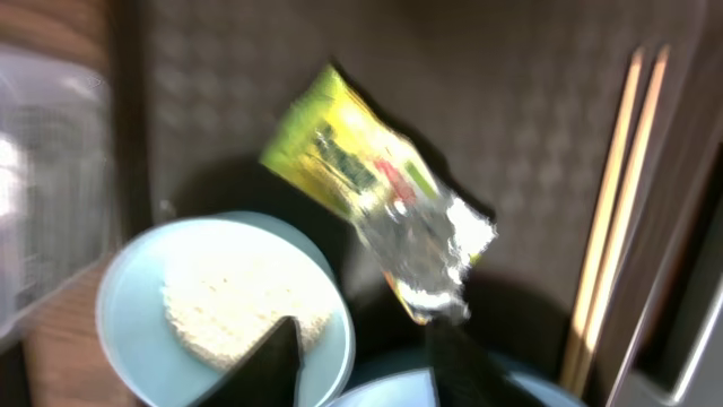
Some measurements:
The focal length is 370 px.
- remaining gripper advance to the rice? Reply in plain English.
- 9.0 centimetres forward.
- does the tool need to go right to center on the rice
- No.
